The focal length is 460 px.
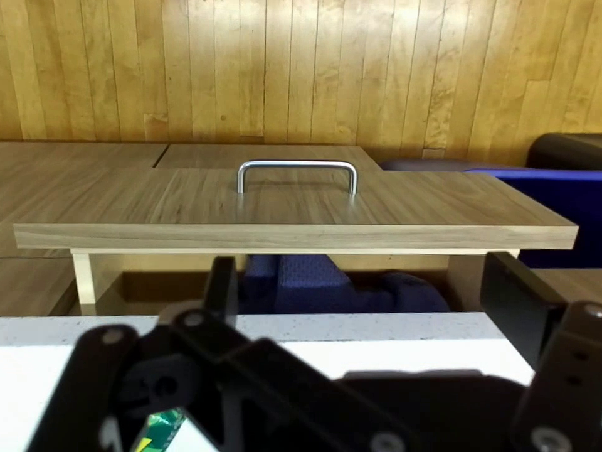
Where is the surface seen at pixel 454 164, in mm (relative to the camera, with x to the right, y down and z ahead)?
(345, -139, 1062)

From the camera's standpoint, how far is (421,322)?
1.223ft

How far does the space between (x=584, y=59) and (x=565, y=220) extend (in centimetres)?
98.0

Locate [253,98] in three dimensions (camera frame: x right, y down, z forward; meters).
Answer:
(-0.116, -0.311, 1.114)

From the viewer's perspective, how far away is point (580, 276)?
533mm

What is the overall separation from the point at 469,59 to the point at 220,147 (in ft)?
2.075

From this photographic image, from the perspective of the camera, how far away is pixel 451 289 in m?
0.494

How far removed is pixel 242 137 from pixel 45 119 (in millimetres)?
477

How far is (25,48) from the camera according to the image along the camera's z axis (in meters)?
1.013

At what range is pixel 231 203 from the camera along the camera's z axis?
0.388 meters

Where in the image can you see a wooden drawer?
(294,237)

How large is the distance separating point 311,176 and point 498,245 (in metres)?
0.186

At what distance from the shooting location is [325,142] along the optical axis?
1.176 m

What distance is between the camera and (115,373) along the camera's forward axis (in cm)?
9.4

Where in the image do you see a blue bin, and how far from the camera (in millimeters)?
(589, 207), 793 millimeters

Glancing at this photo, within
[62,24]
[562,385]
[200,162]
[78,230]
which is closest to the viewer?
[562,385]

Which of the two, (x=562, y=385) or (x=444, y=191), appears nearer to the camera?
(x=562, y=385)

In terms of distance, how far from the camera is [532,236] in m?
0.377

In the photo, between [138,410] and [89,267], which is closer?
[138,410]
